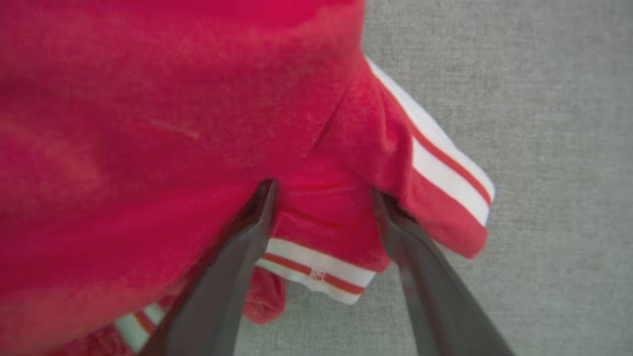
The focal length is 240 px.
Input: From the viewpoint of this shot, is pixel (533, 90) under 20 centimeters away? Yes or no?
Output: Yes.
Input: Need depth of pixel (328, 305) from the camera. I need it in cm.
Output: 9.1 centimeters.
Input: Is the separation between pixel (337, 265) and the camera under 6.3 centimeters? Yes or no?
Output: No.
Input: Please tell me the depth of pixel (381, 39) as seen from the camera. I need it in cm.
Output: 8.0 centimeters.
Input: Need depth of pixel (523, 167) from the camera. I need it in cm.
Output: 8.1 centimeters.
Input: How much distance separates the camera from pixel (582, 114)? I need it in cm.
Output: 7.7 centimeters.
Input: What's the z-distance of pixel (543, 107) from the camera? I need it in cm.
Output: 7.8 centimeters.
